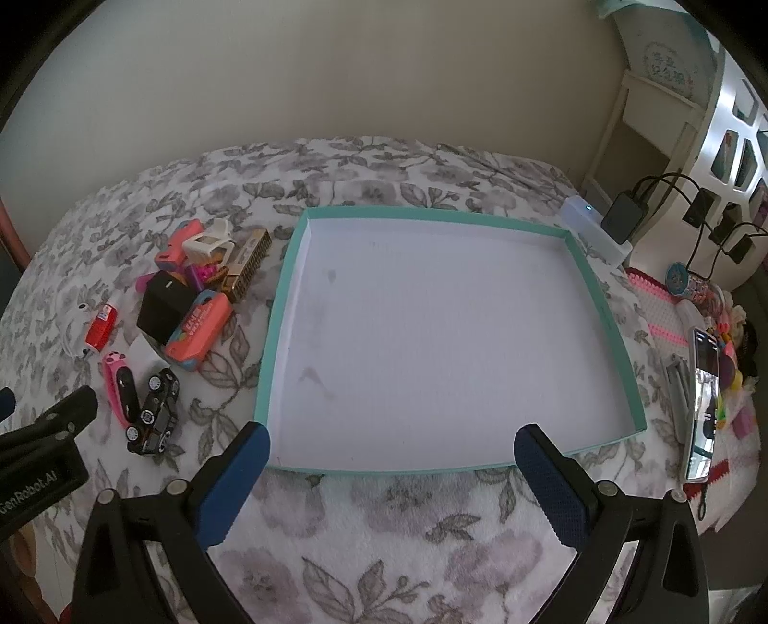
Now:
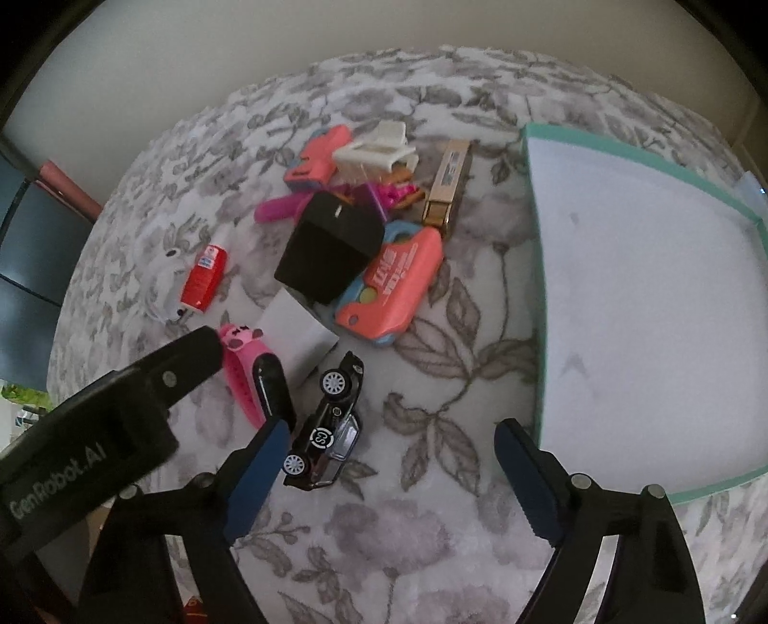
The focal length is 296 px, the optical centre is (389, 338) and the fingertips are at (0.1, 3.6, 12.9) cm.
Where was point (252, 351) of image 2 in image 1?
[117, 365]
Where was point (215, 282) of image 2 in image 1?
[107, 331]
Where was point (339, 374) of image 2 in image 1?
[157, 378]
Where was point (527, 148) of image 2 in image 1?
[305, 229]
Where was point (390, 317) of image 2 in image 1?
[191, 348]
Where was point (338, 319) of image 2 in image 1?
[166, 352]
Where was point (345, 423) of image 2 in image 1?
[162, 410]
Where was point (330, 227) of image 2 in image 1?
[161, 295]
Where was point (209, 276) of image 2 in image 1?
[104, 326]
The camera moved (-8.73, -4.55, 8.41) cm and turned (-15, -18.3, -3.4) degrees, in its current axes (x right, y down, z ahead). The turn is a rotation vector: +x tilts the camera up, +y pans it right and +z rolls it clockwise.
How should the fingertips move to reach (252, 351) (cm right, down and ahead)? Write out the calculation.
In image 1: (117, 365)
Lens distortion: too large to triangulate
Depth: about 13.1 cm
Right of the camera: about -6.6 cm
Down from the camera: about 0.6 cm
From the fingertips = (right, down, depth) - fingertips = (-6.6, 0.6, 13.1) - (0.1, 3.6, 12.9) = (-6.7, -3.0, 0.2) cm
Between the fingers? no
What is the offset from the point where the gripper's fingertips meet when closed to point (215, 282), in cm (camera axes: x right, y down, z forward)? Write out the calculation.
In image 1: (107, 331)
Lens distortion: too large to triangulate
Depth: about 20.0 cm
Right of the camera: about -13.7 cm
Down from the camera: about -4.4 cm
From the fingertips = (right, down, depth) - fingertips = (-13.7, -4.4, 20.0) - (0.1, 3.6, 12.9) = (-13.8, -8.0, 7.1) cm
Between the fingers? no
